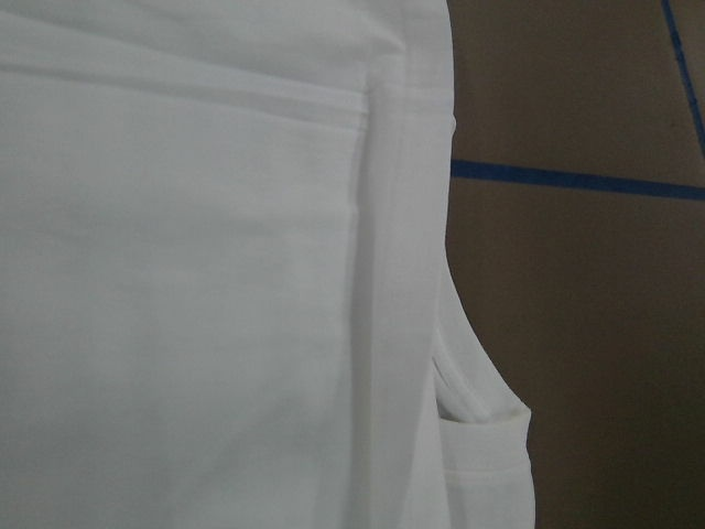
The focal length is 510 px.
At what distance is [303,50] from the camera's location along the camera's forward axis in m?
0.235

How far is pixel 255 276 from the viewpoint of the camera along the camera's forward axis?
198mm

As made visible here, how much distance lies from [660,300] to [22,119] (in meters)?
0.337

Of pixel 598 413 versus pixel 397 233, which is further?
pixel 598 413

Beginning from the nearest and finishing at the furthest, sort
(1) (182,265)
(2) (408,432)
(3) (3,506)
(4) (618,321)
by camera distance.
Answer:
(3) (3,506), (1) (182,265), (2) (408,432), (4) (618,321)

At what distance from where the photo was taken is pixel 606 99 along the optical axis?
33.6cm

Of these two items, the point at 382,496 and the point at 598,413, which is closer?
the point at 382,496

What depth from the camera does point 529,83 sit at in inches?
12.02

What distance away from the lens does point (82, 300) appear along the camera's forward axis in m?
0.171

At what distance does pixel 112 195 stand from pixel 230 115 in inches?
2.30

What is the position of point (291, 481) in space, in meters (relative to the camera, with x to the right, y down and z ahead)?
(-0.023, 0.081, 0.188)

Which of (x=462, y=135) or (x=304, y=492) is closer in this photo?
(x=304, y=492)

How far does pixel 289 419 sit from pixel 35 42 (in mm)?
167

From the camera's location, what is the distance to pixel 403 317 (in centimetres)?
22.1

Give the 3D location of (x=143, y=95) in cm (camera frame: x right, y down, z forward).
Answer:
(-8.1, -6.5, 19.7)

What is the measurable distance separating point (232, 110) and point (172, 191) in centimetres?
4.5

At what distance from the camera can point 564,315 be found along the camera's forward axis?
0.888ft

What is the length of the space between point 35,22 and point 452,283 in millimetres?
197

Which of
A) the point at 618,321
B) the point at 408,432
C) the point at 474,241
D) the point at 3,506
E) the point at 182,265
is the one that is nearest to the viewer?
the point at 3,506

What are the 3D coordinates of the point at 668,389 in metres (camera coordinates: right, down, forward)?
(0.181, 0.073, 0.292)

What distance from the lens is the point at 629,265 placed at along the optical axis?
304 millimetres

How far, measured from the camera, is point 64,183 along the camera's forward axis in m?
0.177

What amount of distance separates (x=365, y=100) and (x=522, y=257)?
11.4 centimetres
